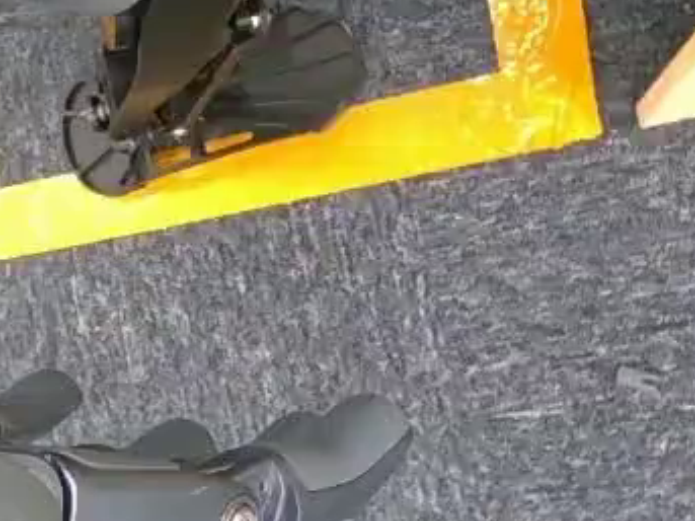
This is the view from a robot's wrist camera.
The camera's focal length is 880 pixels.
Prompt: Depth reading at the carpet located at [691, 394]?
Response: 63.1 cm

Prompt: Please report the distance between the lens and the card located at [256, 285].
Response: not in this picture

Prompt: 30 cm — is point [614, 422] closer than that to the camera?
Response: nope

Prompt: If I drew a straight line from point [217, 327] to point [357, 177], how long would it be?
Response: 15.8 cm

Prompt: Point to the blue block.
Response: not visible

